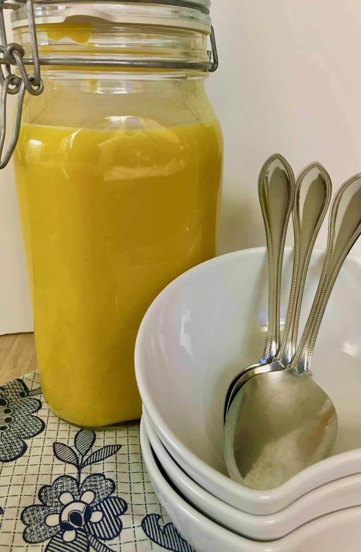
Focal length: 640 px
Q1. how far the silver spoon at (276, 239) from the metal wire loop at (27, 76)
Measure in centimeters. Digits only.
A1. 15.4

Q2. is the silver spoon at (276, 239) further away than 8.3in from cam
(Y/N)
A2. Y

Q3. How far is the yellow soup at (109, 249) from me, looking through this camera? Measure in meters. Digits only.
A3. 0.319

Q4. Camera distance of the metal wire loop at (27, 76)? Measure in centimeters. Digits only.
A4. 29.0

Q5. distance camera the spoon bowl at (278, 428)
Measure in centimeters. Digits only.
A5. 30.9

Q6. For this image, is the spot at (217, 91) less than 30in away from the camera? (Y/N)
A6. Y

